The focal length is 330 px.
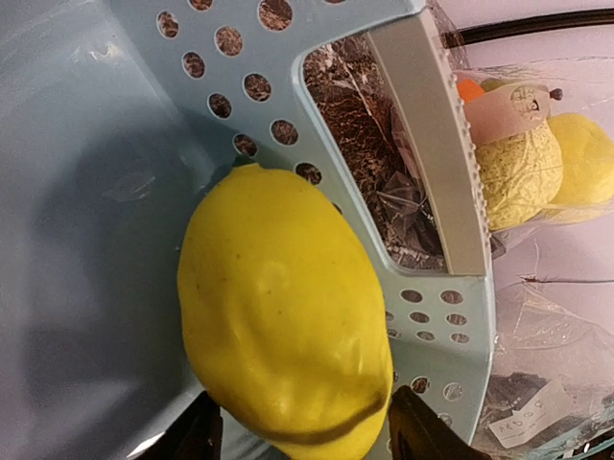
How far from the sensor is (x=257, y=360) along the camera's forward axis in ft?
0.23

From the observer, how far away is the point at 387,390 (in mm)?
81

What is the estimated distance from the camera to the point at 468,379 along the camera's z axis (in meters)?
0.12

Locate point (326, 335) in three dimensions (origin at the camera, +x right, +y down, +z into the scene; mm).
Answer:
(6, 24, 74)

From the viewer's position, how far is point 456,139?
0.07 m

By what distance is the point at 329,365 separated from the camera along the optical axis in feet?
0.24

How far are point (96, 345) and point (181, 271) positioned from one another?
0.04 metres

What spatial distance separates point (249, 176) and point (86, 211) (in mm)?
48

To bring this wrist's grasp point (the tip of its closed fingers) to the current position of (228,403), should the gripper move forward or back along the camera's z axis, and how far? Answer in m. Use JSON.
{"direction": "back", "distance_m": 0.021}

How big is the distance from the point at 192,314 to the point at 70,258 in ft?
0.13

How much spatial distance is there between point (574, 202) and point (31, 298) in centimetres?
26.1

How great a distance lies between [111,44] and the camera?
82 mm

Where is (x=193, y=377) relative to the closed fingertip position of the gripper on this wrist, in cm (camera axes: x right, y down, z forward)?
(-4.0, -0.3, 1.2)

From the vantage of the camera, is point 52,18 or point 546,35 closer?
point 52,18

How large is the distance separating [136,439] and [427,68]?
134mm

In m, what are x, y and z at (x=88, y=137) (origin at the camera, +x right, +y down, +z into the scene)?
(-0.061, -0.027, 0.079)

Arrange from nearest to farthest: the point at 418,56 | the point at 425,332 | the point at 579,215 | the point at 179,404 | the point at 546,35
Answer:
the point at 418,56
the point at 179,404
the point at 425,332
the point at 579,215
the point at 546,35

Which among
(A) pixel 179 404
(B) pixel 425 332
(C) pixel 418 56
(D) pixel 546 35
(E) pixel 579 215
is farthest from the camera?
(D) pixel 546 35

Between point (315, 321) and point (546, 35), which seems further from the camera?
point (546, 35)

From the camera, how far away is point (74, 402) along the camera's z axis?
0.235 ft

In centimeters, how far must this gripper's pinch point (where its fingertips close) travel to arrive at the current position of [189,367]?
4.2

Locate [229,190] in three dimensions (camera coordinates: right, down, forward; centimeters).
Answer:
(-1.7, -1.0, 8.0)

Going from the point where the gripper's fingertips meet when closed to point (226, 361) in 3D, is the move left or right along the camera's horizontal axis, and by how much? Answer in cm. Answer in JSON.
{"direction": "left", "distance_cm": 1.9}

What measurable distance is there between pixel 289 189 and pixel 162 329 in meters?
0.06

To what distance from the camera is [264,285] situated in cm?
7.1

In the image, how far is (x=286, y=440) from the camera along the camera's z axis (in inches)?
2.75

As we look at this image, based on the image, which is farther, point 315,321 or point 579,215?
point 579,215
